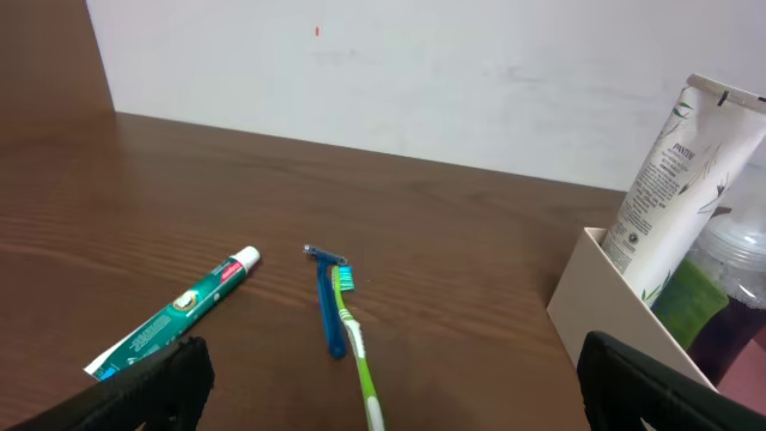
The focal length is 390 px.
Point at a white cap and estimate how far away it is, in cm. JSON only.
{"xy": [248, 255], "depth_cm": 34.7}
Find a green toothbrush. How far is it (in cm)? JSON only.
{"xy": [341, 271], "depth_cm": 35.8}
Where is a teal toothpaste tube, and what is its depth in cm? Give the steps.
Position in the image: (169, 323)
Edge pixels: (167, 305), (186, 330)
Size in pixels = sqrt((186 - 167)**2 + (330 - 305)**2) = 31 px
Actual size ~ 2.4 cm
Distance = focal length * actual size / size in pixels = 390 * 2.4 / 31 = 30.2 cm
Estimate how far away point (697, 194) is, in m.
0.23
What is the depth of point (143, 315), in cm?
30.6
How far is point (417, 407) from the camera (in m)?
0.26
